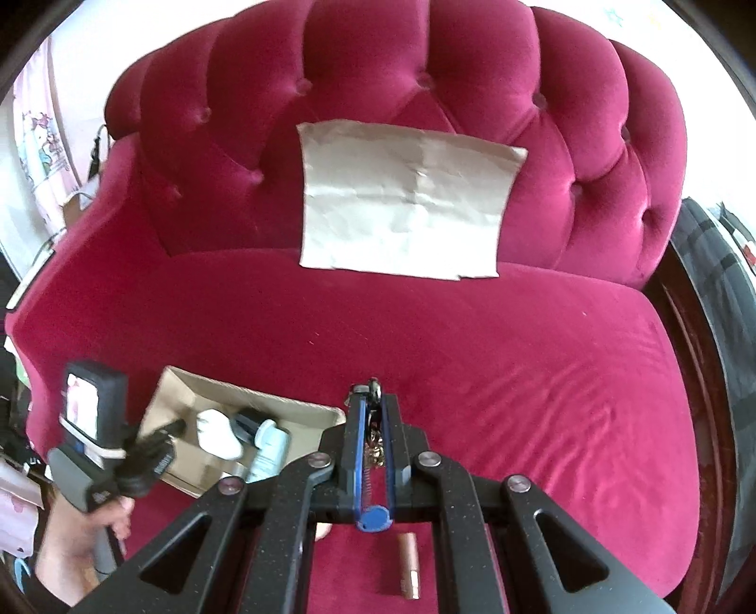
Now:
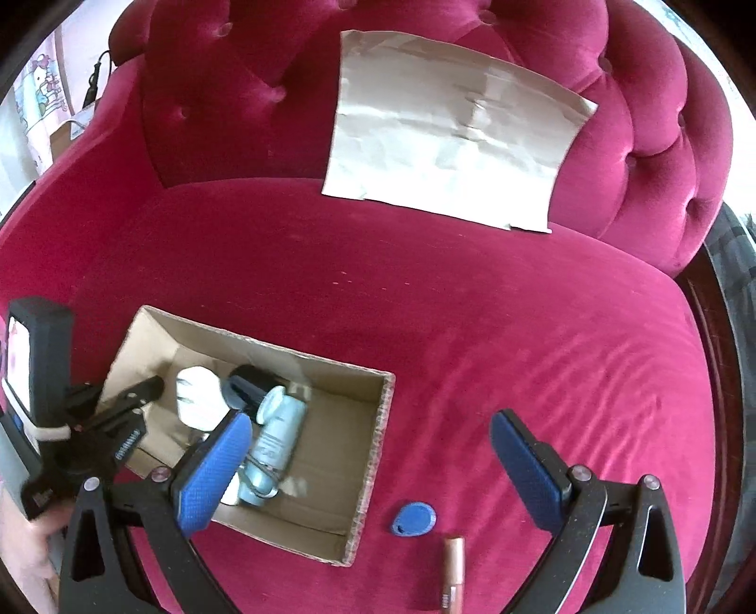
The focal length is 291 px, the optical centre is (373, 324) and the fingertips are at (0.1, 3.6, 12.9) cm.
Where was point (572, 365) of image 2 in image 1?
[513, 391]
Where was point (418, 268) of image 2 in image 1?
[376, 324]
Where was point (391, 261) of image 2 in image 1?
[354, 321]
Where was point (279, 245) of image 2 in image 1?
[266, 312]
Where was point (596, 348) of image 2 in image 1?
[537, 374]
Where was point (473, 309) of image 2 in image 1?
[420, 353]
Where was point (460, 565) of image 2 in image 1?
[414, 555]
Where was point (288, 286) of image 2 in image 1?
[275, 346]
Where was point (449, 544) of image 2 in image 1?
[402, 538]
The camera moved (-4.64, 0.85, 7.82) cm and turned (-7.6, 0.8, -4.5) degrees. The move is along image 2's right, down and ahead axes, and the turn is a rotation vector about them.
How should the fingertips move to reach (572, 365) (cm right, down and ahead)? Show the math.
Same point in image 1: (513, 391)
Lens distortion: too large to triangulate
Depth ≈ 23.9 cm
Right of the camera ≈ 20.0 cm
Down from the camera ≈ 4.0 cm
From the fingertips = (right, down, depth) − fingertips = (20.0, 4.0, 23.9) − (0.1, 3.6, 12.9) = (19.9, 0.4, 11.0) cm
Is that point where the fingertips would close? no
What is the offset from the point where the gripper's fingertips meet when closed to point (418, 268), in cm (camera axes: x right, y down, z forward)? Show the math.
Same point in image 1: (376, 324)
Lens distortion: small
Corrected for the turn = (376, 324) rotated by (7.6, -0.8, 4.5) degrees = (373, 285)
Disparity in x = 373 − 418 = -45 px
Pixels from centre = 373 − 373 = 0 px
Depth = (focal length × move right − pixels from centre × move ahead) / disparity = (291 × (-4.64) − 0 × 7.82) / (-45) = (-1350.24 − 0) / (-45) = -1350.24 / (-45) = 30.0 cm
Right of the camera ≈ 4.8 cm
Down from the camera ≈ -6.0 cm
From the fingertips = (right, down, depth) − fingertips = (4.8, -6.0, 30.0) − (0.1, 3.6, 12.9) = (4.7, -9.6, 17.1) cm
Is that point where the fingertips would close? no
